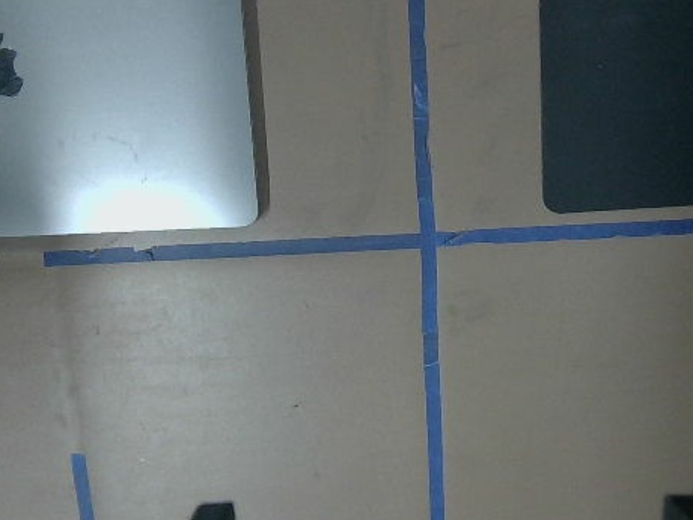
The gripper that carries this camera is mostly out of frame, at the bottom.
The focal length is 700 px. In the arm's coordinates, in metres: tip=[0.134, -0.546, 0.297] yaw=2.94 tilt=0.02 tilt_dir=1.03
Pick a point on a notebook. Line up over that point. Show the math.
Notebook: pixel (76, 50)
Where the gripper would land: (416, 289)
Error right in the picture: about -0.203 m
Error up in the picture: about 0.154 m
Picture right, in the arm's axes = (cos(yaw), sin(yaw)) = (cos(2.94), sin(2.94)) = (-0.980, 0.200)
Picture up, in the arm's axes = (-sin(yaw), cos(yaw)) = (-0.200, -0.980)
Move = error right * picture right + error up * picture up = -0.203 * (-0.980, 0.200) + 0.154 * (-0.200, -0.980) = (0.168, -0.192) m
Goal = tip + move = (0.134, -0.546) + (0.168, -0.192) = (0.302, -0.738) m
Length of the move = sqrt(0.168^2 + (-0.192)^2) = 0.255 m
Lined up to begin with (within 0.02 m)? 0.255 >= 0.02, so no
